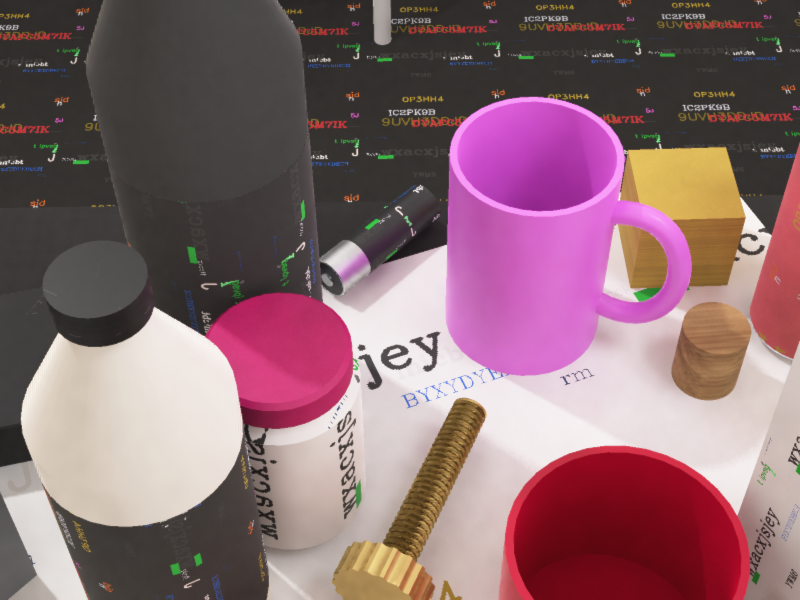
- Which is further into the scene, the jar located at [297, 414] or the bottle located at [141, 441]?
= jar
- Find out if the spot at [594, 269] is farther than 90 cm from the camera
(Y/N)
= N
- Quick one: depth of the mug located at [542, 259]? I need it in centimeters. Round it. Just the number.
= 54
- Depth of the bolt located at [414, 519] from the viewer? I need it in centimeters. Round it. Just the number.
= 52
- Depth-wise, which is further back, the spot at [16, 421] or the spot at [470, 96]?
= spot at [470, 96]
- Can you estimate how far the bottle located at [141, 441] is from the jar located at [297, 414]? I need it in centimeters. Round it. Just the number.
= 9
